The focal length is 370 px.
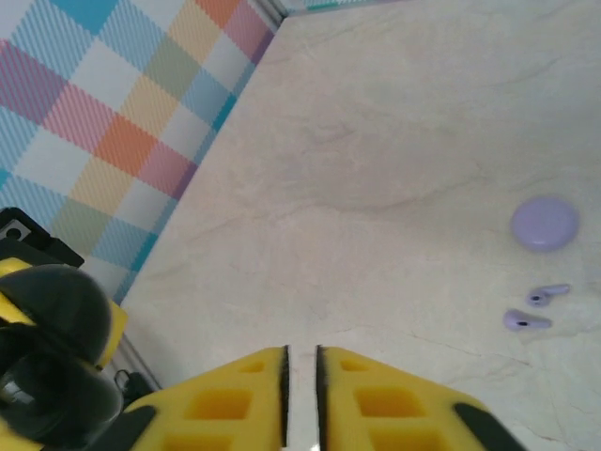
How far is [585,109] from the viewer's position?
356 millimetres

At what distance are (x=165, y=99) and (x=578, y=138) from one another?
2.176 feet

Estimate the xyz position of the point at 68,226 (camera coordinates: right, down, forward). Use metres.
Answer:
(-0.414, 0.000, 0.665)

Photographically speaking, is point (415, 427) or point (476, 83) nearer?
point (415, 427)

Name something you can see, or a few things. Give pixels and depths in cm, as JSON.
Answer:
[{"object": "round lavender case", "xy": [545, 225], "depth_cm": 31.9}]

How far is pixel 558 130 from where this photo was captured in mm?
363

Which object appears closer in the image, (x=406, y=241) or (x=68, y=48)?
(x=406, y=241)

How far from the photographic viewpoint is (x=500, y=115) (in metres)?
0.41

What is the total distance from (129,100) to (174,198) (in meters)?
0.21

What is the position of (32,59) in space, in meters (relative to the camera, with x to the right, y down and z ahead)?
(-0.407, -0.258, 0.565)

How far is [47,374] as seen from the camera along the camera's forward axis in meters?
0.09

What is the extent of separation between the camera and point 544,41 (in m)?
0.41

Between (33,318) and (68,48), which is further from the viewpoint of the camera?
(68,48)

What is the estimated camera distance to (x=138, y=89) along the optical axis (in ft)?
2.23

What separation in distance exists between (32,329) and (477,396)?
340mm

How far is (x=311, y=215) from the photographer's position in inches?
20.18

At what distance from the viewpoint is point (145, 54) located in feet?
2.20

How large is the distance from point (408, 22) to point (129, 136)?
523mm
